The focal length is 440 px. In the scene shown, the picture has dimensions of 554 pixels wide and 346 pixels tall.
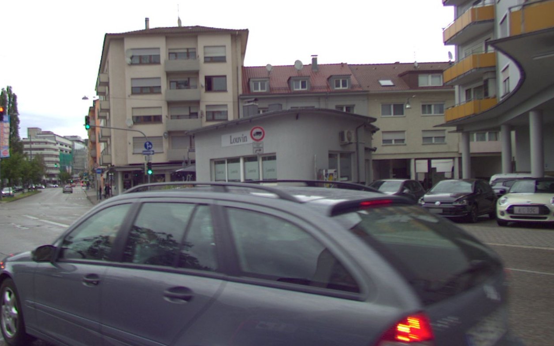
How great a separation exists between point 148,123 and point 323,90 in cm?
1794

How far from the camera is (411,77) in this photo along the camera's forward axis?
46865mm

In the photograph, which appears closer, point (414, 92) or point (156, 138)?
point (156, 138)

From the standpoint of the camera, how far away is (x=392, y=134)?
45798mm

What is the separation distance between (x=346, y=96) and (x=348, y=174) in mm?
24607

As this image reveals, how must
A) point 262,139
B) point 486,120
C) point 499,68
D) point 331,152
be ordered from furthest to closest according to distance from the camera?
point 486,120, point 499,68, point 331,152, point 262,139

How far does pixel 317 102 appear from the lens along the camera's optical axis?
147 ft

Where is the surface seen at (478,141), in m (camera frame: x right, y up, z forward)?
(19.96, 3.11, 47.48)

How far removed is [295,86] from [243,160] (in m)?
26.1

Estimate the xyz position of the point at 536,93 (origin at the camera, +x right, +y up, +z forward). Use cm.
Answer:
(1099, 334, 2058)

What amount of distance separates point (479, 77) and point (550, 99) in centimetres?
1251

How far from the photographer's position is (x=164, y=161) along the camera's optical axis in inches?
1665

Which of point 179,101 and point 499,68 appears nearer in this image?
point 499,68

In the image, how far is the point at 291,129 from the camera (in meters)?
18.5

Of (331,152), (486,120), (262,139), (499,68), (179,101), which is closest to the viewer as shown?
(262,139)

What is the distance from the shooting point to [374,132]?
1098 inches

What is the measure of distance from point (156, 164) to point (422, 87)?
1100 inches

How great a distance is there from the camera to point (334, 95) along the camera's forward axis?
44492 millimetres

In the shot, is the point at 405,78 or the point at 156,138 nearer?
the point at 156,138

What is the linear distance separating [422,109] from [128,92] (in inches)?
1162

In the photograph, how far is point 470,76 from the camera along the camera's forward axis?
30632 millimetres

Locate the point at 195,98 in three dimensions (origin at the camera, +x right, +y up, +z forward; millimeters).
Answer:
(-7981, 7074, 42159)

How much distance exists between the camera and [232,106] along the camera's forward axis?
43817mm
